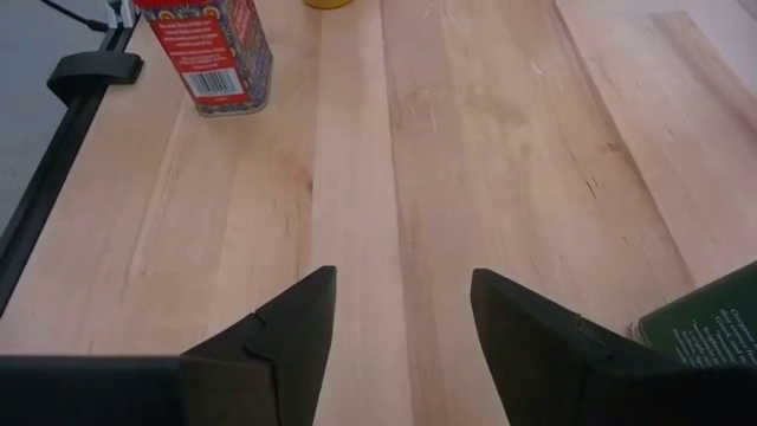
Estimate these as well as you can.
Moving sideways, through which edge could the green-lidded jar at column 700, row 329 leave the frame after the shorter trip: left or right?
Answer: right
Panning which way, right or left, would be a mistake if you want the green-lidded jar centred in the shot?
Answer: left
